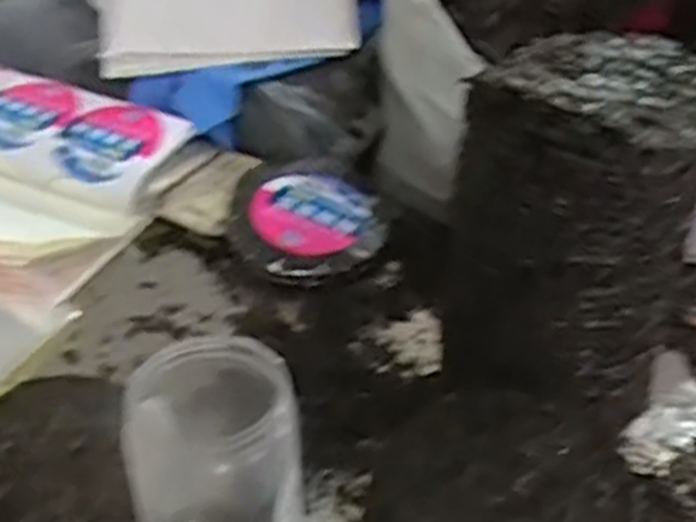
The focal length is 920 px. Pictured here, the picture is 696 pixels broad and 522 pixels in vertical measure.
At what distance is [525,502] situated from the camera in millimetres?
732

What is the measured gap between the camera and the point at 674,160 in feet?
2.345

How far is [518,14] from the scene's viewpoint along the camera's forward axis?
1.121 m

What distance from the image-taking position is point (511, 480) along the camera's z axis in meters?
0.785

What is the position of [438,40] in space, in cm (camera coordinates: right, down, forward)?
(9.9, -24.1, 100.5)

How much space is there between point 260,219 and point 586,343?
45.5 cm

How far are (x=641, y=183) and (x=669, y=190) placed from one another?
34 mm

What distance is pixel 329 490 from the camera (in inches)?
33.91

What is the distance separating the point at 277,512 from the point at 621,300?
34.6cm

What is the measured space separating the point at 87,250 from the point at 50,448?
0.326 metres

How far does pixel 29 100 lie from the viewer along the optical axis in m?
1.283

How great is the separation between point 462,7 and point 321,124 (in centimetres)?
24.1

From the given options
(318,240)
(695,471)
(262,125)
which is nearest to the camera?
(695,471)

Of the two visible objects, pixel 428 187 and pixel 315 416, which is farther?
pixel 428 187

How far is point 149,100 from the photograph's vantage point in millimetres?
1222

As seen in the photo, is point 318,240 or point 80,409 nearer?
point 80,409

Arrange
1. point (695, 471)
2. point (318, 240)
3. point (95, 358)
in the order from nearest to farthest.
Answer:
point (695, 471) < point (95, 358) < point (318, 240)

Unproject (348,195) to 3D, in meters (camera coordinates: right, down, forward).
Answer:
(0.000, -0.082, 1.146)

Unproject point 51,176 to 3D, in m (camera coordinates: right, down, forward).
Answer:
(-0.383, -0.109, 1.182)

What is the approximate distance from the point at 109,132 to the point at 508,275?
63.9cm

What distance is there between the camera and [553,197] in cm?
73.1

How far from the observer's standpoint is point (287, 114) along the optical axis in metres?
1.198
